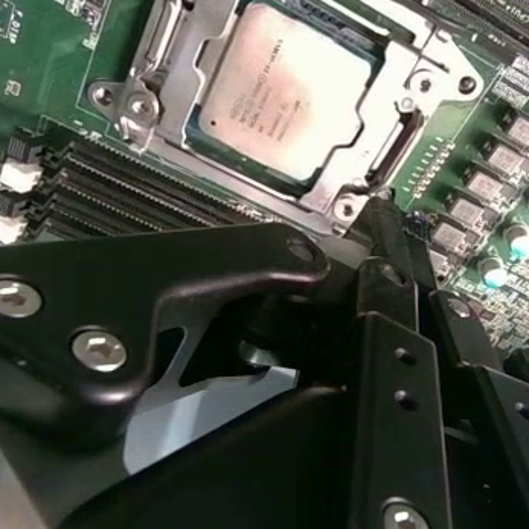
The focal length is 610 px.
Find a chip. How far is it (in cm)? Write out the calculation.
Location: (278, 105)
Endpoints: (221, 62), (357, 130)
Size in the image = √((357 - 221)² + (130 - 62)²) = 152 px
Real size ≈ 4.4 cm
Distance = focal length × real size / size in the image = 610 × 4.4 / 152 = 17.7 cm
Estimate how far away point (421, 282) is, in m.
0.13
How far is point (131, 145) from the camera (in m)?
0.19
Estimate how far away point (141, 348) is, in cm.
7.4
